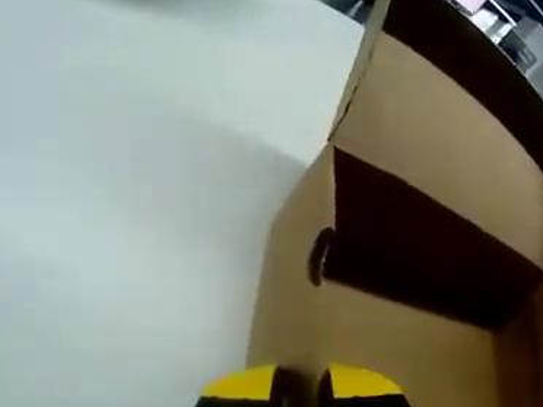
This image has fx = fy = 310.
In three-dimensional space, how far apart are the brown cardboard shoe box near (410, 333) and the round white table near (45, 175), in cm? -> Approx. 30.7 cm
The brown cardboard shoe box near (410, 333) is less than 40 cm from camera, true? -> Yes
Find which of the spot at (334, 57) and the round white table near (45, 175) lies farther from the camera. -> The spot at (334, 57)
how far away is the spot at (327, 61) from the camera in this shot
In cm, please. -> Approx. 51.2 cm
